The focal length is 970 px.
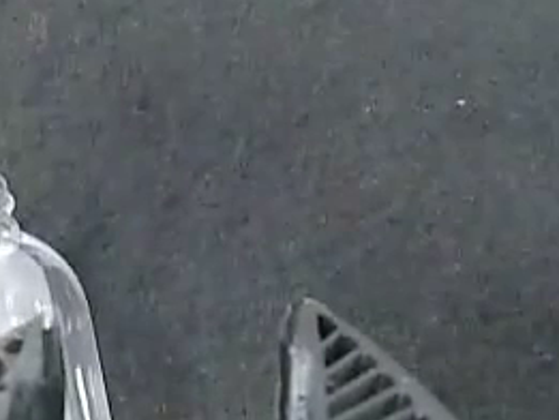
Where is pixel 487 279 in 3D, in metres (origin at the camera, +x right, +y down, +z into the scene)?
(0.042, 0.014, 0.207)

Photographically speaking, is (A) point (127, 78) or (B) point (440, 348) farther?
(A) point (127, 78)

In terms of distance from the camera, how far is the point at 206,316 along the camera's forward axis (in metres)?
0.21

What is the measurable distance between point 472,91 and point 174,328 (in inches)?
3.42

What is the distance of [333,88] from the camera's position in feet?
0.76

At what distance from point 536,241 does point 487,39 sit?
2.05 inches

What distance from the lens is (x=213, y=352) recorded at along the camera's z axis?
0.662ft

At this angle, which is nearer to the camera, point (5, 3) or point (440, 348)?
point (440, 348)

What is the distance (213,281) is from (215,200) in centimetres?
2.0

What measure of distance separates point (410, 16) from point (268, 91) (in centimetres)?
3.9

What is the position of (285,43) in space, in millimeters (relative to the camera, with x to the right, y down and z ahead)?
(1, -40, 237)

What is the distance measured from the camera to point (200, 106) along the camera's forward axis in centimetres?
23.0

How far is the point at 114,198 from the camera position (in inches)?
8.64

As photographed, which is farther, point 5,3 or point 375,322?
point 5,3

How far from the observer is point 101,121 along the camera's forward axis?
229 mm

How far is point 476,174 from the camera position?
21.9 centimetres

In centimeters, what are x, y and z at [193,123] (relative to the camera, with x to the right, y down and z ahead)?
(-2.0, -2.0, 22.8)

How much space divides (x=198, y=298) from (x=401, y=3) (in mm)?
89

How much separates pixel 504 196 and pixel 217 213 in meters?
0.06

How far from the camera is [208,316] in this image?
20.6 cm

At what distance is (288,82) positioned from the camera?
23.2cm
